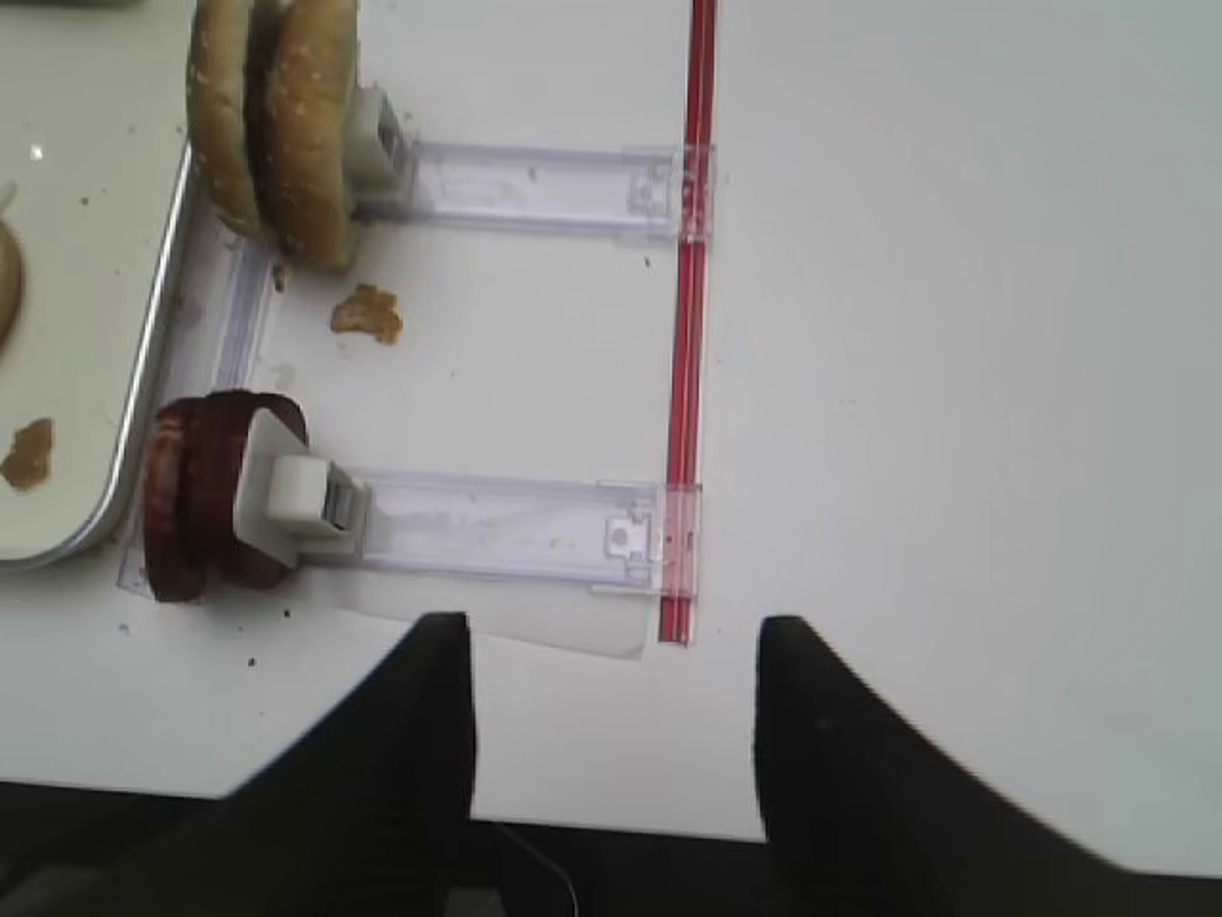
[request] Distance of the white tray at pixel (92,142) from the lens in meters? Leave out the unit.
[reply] 0.366
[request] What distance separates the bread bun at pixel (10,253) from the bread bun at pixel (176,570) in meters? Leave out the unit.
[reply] 0.158
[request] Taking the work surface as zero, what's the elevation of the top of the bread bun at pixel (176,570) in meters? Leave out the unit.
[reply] 0.060
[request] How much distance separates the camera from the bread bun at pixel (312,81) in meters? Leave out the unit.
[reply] 0.284
